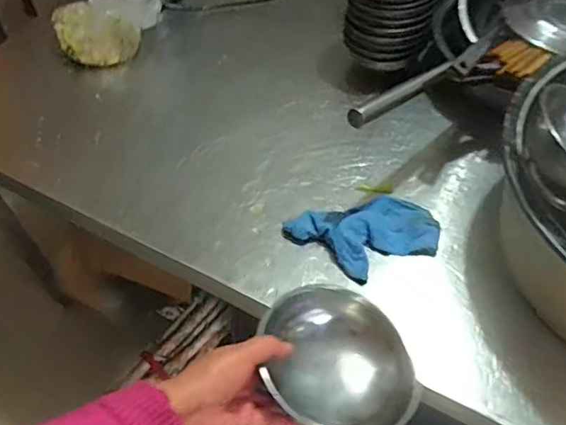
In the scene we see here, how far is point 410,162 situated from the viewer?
0.871 metres

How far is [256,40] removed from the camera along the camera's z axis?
1090 mm

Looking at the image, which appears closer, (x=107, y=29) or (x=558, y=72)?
(x=558, y=72)

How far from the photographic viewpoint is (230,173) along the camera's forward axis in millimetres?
885

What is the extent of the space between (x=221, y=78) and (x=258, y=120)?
0.531ft

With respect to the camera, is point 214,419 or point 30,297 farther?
point 30,297

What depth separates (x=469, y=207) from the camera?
32.42 inches

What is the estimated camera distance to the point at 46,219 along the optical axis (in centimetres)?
140.2

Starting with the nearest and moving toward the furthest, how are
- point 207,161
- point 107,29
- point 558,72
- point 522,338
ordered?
point 558,72
point 522,338
point 207,161
point 107,29

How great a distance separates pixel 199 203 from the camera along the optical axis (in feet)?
2.805

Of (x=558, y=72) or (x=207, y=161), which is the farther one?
(x=207, y=161)

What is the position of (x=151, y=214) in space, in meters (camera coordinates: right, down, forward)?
(-0.213, 0.003, 0.854)

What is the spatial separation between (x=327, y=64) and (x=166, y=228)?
45.4cm

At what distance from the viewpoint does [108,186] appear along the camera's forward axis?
89.9 centimetres

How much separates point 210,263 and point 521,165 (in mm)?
427

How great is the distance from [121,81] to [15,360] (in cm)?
123.9

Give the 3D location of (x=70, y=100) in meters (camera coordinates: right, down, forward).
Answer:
(-0.413, -0.217, 1.018)

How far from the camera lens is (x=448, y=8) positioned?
3.080 feet

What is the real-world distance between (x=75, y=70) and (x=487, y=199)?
0.819 m

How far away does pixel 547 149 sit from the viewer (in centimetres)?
57.8

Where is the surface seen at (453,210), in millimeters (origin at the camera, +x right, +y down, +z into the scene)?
(254, -4, 824)

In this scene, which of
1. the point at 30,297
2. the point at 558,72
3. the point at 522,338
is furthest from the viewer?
the point at 30,297

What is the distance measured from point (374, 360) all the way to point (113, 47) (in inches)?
32.49
